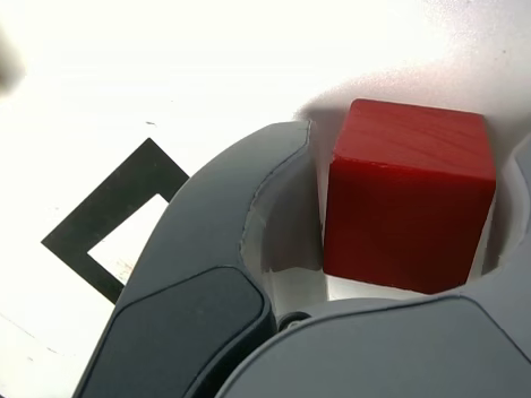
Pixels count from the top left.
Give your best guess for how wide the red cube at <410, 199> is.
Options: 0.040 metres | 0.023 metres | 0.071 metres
0.040 metres
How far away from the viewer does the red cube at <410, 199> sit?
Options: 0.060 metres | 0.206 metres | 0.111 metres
0.111 metres
